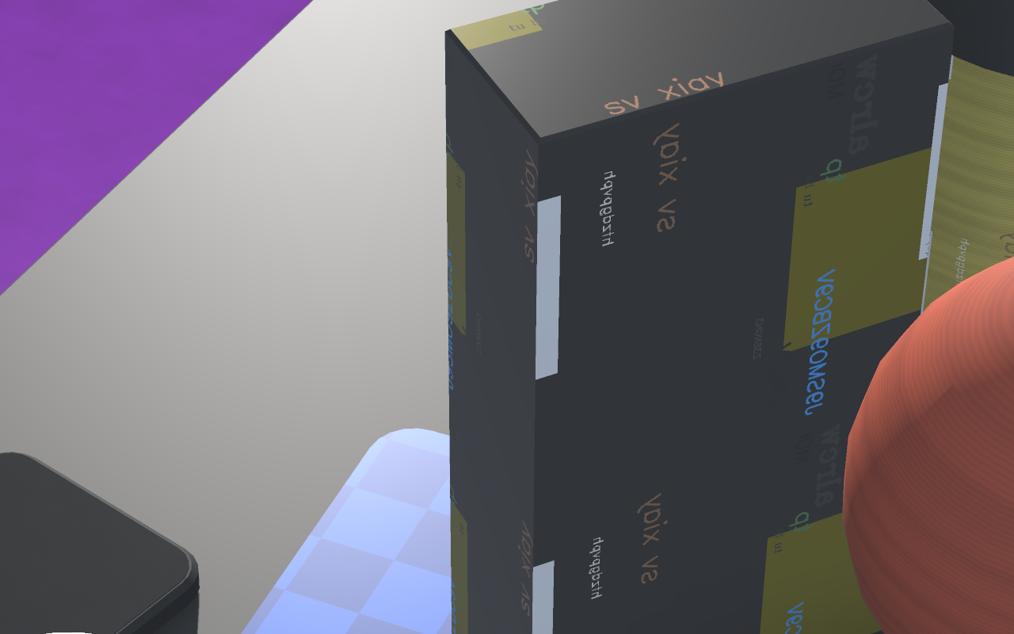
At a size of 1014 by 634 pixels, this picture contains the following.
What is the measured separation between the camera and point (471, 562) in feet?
2.09

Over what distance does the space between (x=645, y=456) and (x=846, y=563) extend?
0.07m

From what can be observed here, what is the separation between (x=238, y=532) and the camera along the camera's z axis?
725 mm

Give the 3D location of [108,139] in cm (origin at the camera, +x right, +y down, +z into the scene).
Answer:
(-31.4, -14.0, 234.9)

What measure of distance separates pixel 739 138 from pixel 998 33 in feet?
0.27

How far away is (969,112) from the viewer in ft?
2.05

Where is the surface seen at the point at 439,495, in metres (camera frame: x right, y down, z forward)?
(-0.017, 0.044, 0.735)

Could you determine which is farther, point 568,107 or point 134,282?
point 134,282

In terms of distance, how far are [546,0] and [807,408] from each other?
1.053ft

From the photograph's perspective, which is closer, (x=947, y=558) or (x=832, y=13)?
(x=947, y=558)

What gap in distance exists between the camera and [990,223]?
638 mm

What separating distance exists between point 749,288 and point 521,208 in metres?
0.06

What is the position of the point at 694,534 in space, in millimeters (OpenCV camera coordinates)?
(39, 45, 619)

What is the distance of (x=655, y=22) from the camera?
56.4 cm

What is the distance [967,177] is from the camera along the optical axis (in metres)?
0.63

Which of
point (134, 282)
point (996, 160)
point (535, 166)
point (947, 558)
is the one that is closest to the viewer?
point (947, 558)

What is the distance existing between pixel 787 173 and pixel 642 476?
0.239ft

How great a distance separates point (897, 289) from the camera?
0.60m

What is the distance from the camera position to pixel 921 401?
0.32 meters

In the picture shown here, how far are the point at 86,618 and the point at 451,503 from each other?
105 millimetres

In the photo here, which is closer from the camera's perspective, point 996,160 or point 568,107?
point 568,107

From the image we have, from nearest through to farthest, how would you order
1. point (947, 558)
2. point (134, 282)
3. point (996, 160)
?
point (947, 558), point (996, 160), point (134, 282)

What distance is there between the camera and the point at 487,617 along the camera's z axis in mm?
638
